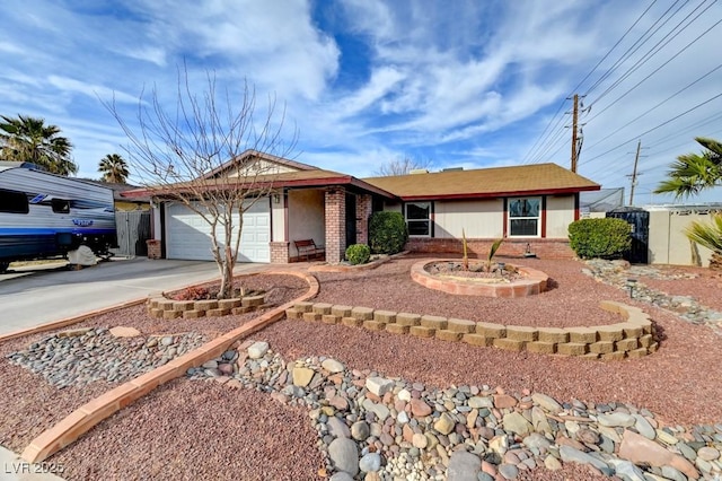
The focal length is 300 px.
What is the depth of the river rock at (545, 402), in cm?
261.3
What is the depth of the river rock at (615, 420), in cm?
243.4
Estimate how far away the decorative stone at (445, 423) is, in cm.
242.4
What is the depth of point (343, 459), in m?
2.131
